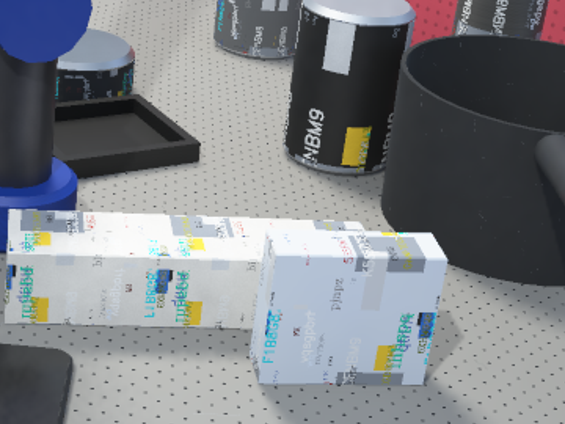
From the lens, the box at 346,307 is about 25.0 in away.
The straight-line distance between the spot at 452,63 and the box at 346,307 is 11.5 in.
The camera's distance to the spot at 327,143 comes out to 34.3 in.
Comparing how far the spot at 5,374 and the spot at 145,165 are from the camera, the nearer is the spot at 5,374.
The 3D distance between the spot at 448,253 and the spot at 300,140 comes to 5.7 in.
Of the spot at 515,412 and the spot at 300,140, the one in front from the camera's view is the spot at 515,412.
